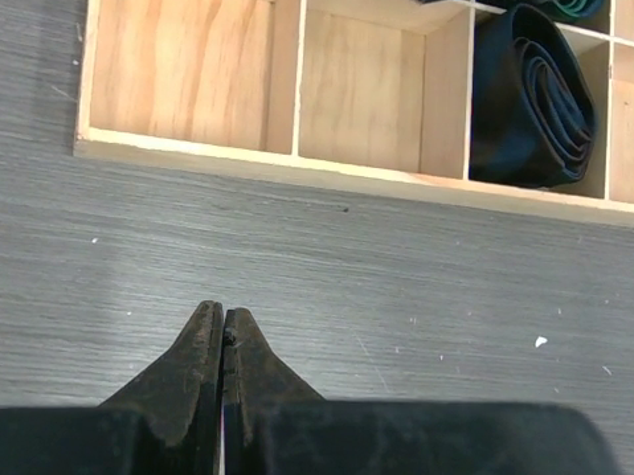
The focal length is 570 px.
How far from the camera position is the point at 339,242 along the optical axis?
1.210ft

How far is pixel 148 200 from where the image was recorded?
32.0cm

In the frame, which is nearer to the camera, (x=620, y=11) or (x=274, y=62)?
(x=274, y=62)

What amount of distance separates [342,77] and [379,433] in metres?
0.357

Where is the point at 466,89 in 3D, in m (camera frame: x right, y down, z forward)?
(0.087, -0.088, 0.356)

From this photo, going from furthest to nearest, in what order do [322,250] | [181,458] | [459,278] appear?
[459,278], [322,250], [181,458]

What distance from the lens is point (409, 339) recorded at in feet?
1.265

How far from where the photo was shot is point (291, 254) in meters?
0.355

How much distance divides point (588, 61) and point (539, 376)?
0.713 feet

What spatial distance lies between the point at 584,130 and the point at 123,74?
0.916 feet

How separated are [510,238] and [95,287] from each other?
28.4cm

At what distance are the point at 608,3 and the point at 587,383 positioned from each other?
0.261m

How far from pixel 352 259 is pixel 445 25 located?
6.25 inches

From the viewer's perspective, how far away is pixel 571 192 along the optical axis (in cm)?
40.7

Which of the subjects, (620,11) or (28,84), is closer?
(28,84)

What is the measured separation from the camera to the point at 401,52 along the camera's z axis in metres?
0.390

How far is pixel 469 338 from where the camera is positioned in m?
0.405

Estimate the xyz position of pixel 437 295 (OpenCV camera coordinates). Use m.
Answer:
(0.078, 0.039, 0.396)

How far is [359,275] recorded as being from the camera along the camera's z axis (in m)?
0.373

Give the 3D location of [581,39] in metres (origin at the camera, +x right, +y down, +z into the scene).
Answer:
(0.168, -0.128, 0.399)

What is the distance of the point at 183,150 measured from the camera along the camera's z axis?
0.940 feet

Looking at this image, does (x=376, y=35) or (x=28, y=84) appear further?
(x=376, y=35)

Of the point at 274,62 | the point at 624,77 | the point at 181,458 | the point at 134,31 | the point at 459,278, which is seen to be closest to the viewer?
the point at 181,458
